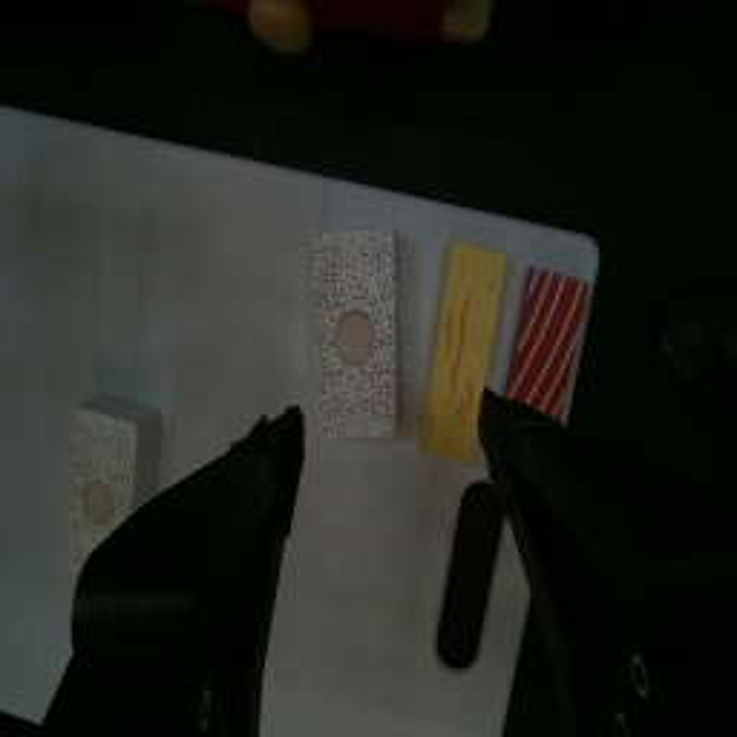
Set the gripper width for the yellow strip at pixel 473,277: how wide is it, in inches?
0.9 in
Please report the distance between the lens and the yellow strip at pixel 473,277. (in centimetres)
20.0 cm
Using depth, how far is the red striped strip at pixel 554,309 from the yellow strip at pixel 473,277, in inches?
1.4 in
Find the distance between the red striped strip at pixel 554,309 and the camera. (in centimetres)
19.8 cm
